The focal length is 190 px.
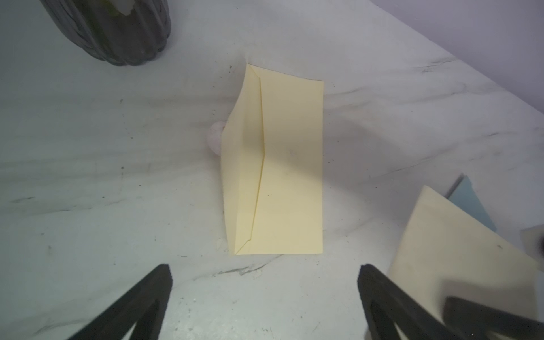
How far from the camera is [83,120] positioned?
0.196 m

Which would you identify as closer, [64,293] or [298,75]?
[64,293]

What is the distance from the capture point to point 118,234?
0.190 metres

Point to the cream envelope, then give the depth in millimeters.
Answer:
(291,164), 249 millimeters

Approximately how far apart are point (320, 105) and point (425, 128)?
203 mm

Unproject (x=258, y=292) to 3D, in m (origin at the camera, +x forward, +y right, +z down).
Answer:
(0.218, -0.010, 0.133)

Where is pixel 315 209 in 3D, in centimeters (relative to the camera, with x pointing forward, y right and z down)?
(24.9, 6.2, 5.1)

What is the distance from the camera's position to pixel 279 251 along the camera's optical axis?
0.230 m

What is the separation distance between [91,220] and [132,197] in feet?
0.128

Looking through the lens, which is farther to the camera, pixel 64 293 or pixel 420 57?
pixel 420 57

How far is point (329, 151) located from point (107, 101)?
0.268 meters

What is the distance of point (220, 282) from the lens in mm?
208

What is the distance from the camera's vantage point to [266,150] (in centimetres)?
24.2

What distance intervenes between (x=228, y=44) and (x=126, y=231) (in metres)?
0.237

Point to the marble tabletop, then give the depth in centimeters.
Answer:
(103,176), 19.4 centimeters

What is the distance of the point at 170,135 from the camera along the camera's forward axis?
0.706 feet

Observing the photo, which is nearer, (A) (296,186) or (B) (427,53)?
(A) (296,186)

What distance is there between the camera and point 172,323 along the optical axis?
0.192 m

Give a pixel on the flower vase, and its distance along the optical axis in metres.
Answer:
[117, 29], 0.171 metres

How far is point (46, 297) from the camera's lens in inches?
6.70
